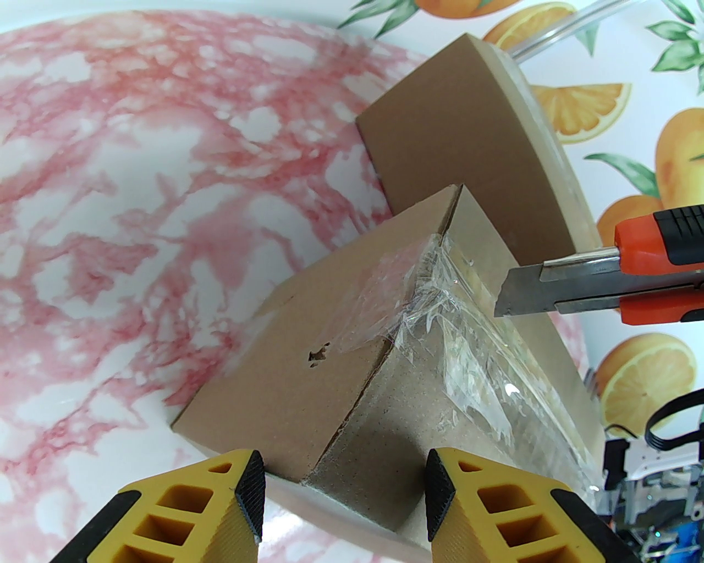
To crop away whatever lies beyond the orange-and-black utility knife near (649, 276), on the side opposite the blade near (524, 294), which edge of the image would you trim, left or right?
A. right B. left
A. right

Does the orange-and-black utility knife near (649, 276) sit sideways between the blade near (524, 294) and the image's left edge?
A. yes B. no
B. no

